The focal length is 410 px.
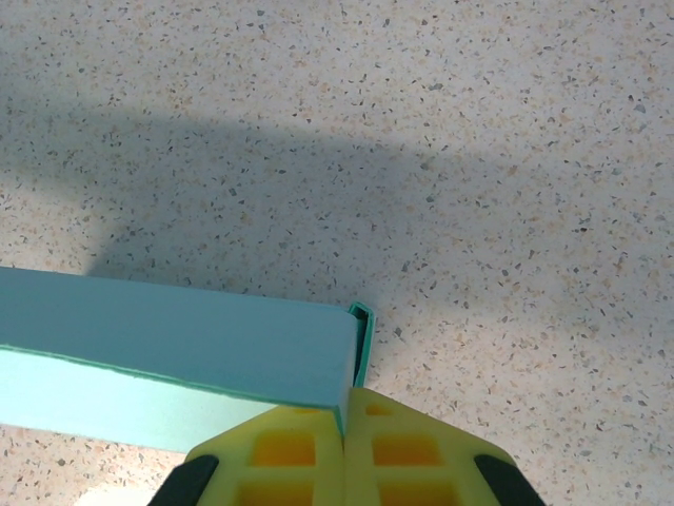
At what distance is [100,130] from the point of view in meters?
0.23

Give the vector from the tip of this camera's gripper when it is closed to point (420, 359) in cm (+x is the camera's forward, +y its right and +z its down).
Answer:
(10.4, 3.8, 1.4)

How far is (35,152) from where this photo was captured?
23.3 cm

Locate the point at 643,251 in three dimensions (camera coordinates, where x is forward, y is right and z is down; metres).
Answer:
(0.194, 0.145, -0.003)

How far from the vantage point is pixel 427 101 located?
21.5cm

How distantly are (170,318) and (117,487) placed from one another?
0.15 m

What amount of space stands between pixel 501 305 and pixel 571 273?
0.04 metres

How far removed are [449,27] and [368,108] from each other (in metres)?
0.06

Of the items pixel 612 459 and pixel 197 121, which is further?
pixel 197 121

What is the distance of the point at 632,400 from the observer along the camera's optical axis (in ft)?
0.61

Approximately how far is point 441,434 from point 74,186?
0.24 metres

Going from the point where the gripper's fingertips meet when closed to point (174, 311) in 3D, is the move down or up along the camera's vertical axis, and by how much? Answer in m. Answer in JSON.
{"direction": "up", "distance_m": 0.020}

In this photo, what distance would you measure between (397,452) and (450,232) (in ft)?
0.48

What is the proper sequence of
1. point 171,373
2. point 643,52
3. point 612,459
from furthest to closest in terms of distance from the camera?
1. point 643,52
2. point 612,459
3. point 171,373

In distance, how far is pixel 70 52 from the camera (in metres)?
0.24

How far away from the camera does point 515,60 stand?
21.4 cm

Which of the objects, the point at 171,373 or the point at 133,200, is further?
the point at 133,200

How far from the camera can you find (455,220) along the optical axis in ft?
0.67

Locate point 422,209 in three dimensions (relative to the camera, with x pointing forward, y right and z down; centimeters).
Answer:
(20.7, 4.2, -2.4)

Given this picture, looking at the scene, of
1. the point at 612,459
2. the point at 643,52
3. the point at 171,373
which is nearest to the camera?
the point at 171,373

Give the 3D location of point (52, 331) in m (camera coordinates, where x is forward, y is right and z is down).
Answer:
(0.097, -0.068, 0.018)

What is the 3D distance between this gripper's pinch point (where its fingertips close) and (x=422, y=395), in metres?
0.11

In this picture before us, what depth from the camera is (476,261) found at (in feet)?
0.66

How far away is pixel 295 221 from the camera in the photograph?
0.698 feet

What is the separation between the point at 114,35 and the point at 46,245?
0.13 m

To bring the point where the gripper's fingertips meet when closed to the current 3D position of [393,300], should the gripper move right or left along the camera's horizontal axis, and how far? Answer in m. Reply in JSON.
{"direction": "right", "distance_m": 0.025}

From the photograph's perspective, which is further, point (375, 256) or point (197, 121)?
point (197, 121)
